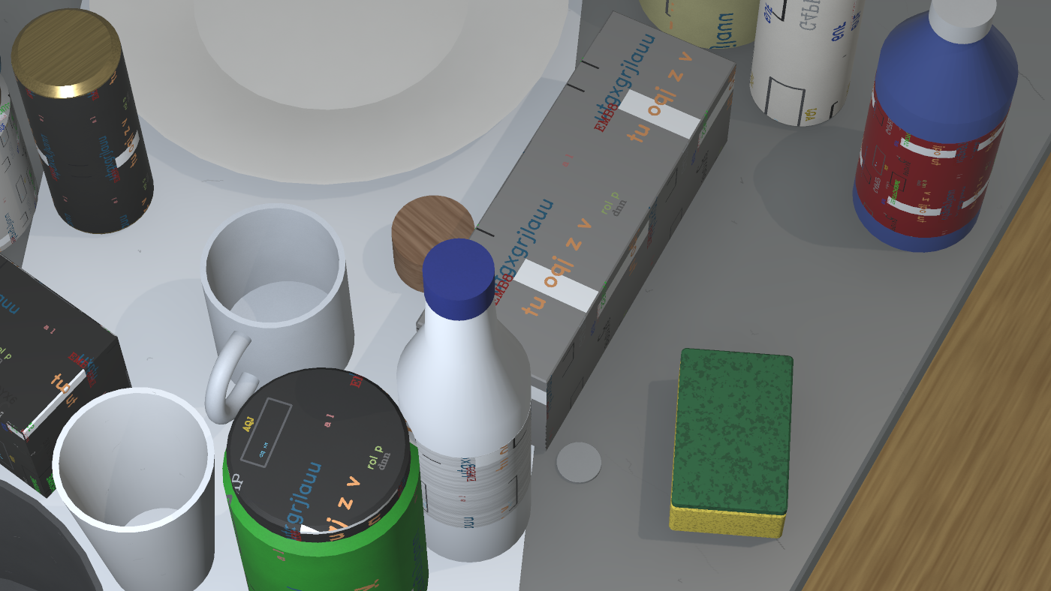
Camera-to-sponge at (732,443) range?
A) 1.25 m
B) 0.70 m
A
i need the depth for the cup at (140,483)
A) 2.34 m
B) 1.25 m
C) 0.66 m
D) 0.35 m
B
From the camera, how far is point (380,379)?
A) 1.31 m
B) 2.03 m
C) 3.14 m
A
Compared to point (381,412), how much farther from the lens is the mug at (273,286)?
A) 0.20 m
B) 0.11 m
A
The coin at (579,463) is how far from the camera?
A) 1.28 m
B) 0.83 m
A
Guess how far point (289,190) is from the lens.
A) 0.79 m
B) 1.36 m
B
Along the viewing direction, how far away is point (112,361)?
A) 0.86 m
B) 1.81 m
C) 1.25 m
C
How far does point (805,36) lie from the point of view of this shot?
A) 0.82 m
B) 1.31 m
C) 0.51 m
B
